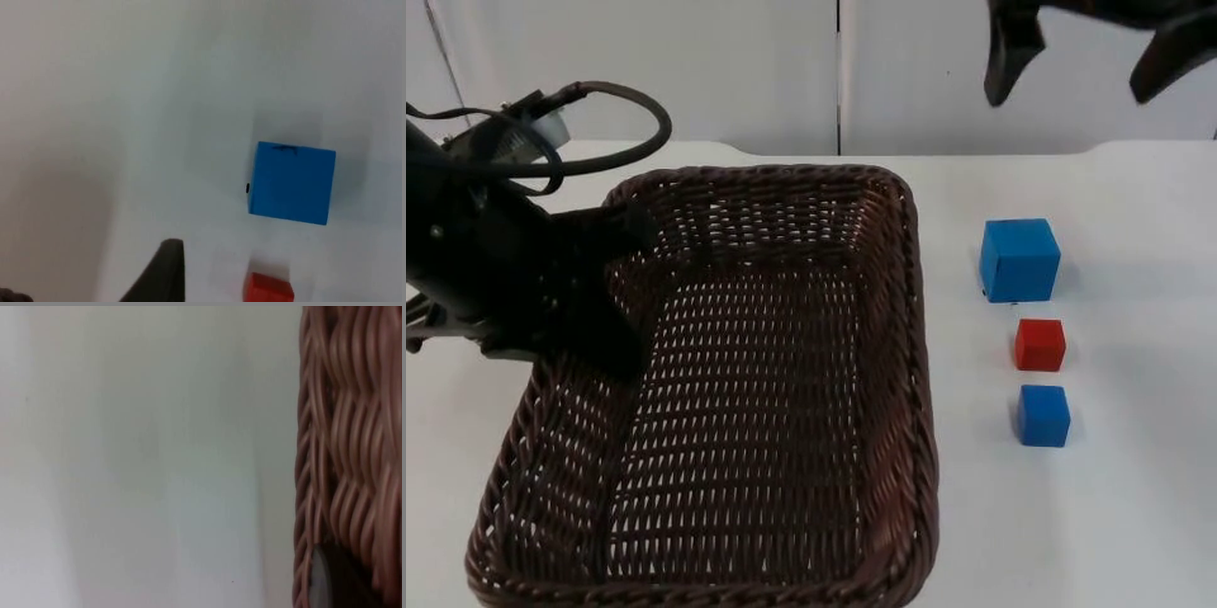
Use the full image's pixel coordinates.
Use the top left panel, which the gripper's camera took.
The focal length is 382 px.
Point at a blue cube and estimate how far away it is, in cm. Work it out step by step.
Pixel: (292, 182)
Endpoints: (251, 177), (331, 188)
Apparent size = √((331 − 251)² + (188 − 177)²) = 81 px
Physical size ≈ 5.1 cm
Distance = focal length × physical size / apparent size = 382 × 5.1 / 81 = 24.1 cm
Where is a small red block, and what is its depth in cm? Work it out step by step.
Pixel: (270, 291)
Endpoints: (245, 287), (290, 287)
Apparent size = 290 − 245 = 45 px
Physical size ≈ 3.3 cm
Distance = focal length × physical size / apparent size = 382 × 3.3 / 45 = 28.0 cm
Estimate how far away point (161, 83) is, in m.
0.313
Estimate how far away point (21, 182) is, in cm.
32.5
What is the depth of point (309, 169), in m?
0.249
